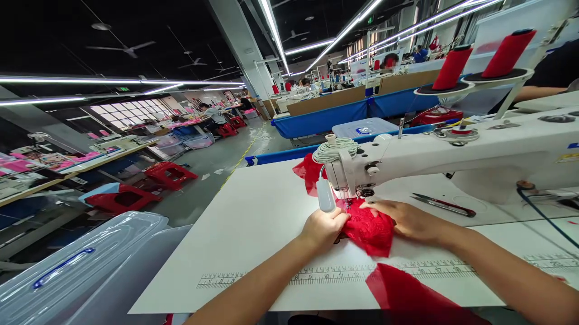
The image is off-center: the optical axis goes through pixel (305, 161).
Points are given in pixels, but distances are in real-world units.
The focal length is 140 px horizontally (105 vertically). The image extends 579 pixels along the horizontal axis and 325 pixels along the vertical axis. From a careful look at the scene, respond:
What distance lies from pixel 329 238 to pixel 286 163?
44.0 centimetres

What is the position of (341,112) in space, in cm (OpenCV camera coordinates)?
(41.4, -75.4, 165.4)

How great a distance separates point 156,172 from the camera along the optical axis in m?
2.375

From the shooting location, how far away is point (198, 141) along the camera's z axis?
4668mm

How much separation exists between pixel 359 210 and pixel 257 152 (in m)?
3.199

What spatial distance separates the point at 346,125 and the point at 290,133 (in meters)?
0.740

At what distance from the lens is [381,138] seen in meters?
0.314

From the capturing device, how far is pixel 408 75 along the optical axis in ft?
5.358

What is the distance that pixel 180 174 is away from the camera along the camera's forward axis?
8.774 feet

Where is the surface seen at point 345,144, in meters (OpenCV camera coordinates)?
(0.065, -0.038, 0.236)

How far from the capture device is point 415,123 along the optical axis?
1.928 meters

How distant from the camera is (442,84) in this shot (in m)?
0.387

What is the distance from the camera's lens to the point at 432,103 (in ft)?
7.903

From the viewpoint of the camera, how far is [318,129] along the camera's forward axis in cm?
179.9

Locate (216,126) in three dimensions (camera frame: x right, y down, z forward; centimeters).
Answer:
(-311.9, -160.3, 501.4)
